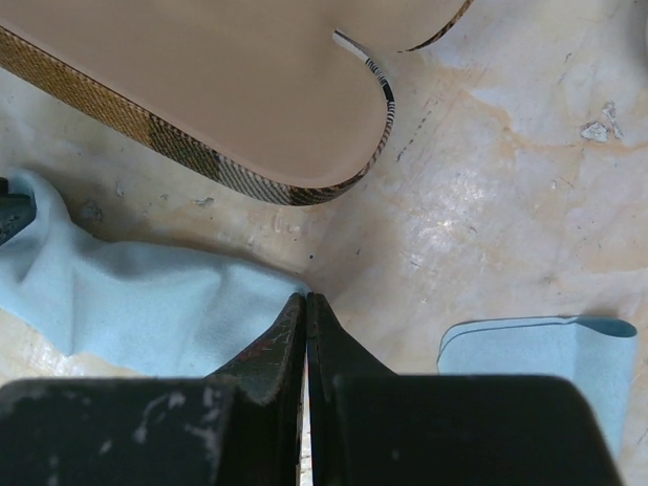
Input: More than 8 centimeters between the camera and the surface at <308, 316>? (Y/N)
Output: Y
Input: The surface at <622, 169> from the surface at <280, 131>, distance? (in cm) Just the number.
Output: 10.9
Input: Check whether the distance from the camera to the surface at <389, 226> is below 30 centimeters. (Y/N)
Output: Y
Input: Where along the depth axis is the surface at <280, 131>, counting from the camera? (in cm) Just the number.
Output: 9.5
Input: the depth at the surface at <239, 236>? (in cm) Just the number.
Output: 14.6
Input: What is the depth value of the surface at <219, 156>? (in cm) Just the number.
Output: 8.1
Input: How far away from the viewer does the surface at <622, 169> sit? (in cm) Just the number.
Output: 12.8
